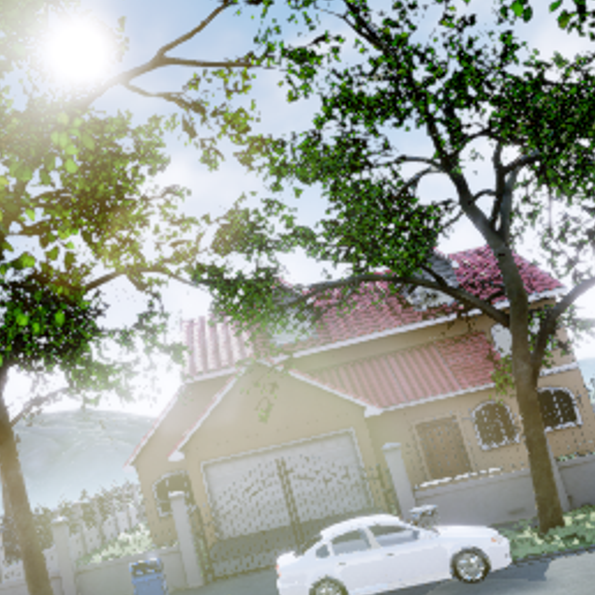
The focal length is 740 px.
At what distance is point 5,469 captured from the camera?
17054mm

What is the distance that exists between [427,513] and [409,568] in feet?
10.7

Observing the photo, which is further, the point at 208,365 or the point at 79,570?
the point at 208,365

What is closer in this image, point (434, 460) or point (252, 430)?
point (252, 430)

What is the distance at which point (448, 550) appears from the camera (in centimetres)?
1489

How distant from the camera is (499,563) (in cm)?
1494

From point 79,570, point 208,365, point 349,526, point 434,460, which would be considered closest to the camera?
point 349,526

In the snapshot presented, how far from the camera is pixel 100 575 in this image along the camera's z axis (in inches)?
768

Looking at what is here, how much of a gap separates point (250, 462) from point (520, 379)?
981 centimetres

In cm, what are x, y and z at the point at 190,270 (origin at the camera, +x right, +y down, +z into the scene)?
(-339, -81, 2259)

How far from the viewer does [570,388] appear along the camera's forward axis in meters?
31.1

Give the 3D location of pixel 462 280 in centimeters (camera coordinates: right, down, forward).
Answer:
(679, -72, 3354)

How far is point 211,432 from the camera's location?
964 inches

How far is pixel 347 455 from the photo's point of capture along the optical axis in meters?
24.6

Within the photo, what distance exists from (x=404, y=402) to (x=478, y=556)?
1375 centimetres

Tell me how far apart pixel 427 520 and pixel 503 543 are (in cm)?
301

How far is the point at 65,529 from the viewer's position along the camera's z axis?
19649mm

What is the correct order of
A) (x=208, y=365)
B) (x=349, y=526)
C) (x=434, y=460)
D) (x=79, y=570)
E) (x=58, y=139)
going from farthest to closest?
1. (x=208, y=365)
2. (x=434, y=460)
3. (x=79, y=570)
4. (x=349, y=526)
5. (x=58, y=139)

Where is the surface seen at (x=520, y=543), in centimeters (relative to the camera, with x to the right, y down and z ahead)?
(463, 530, 1701)

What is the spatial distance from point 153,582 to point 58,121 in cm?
1283

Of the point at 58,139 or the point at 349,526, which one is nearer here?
the point at 58,139

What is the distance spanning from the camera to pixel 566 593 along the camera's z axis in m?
13.0

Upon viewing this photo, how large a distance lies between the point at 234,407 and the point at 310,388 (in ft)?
8.49
